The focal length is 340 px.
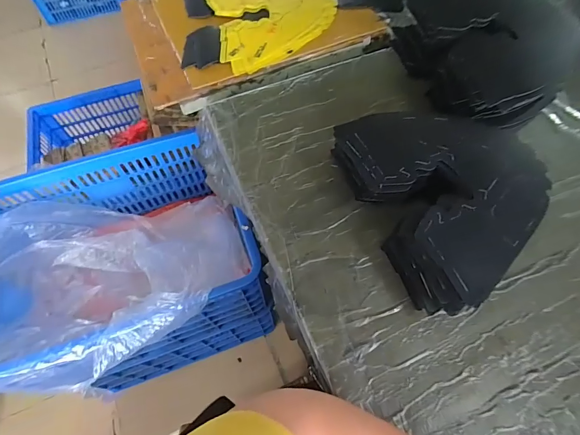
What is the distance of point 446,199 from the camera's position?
41.0 cm

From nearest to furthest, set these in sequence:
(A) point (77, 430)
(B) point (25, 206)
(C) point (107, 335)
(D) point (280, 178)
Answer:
1. (D) point (280, 178)
2. (C) point (107, 335)
3. (B) point (25, 206)
4. (A) point (77, 430)

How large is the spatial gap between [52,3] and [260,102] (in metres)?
1.89

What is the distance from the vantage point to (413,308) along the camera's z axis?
0.43 m

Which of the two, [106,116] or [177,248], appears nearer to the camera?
[177,248]

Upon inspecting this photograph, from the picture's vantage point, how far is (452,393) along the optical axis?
384mm

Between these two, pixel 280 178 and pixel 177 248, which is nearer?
pixel 280 178

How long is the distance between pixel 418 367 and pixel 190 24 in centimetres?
73.5

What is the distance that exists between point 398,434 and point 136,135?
100.4 cm

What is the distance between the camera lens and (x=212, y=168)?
1.960 feet

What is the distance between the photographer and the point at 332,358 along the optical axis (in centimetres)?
39.4

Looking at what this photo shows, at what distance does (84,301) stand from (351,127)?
2.670ft

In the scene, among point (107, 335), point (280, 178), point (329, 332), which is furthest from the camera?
point (107, 335)

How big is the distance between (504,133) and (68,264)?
2.909 feet

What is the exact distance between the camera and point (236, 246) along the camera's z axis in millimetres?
818

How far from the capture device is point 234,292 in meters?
0.67

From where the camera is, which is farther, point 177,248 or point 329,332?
point 177,248

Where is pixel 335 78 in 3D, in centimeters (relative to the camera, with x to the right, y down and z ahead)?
(7.9, -24.1, 58.7)

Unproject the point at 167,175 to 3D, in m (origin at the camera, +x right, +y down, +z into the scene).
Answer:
(-0.318, -0.110, 0.879)

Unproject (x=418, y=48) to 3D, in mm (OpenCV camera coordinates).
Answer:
(229, -302, 604)

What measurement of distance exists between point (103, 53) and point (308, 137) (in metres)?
1.60

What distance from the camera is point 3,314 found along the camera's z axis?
28.87 inches

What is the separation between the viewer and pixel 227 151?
1.738 ft
